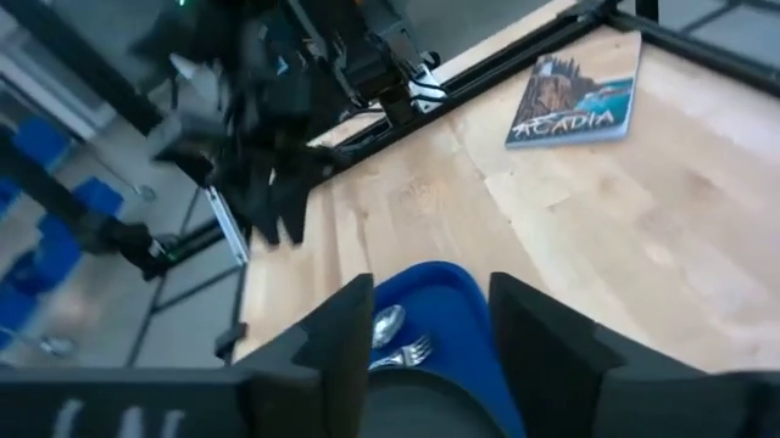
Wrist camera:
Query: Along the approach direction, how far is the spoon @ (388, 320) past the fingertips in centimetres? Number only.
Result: 28.2
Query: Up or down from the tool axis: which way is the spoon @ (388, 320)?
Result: down
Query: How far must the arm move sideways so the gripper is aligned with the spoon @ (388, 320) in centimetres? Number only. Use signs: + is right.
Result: -1.4
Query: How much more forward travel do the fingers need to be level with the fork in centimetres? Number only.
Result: 24.2
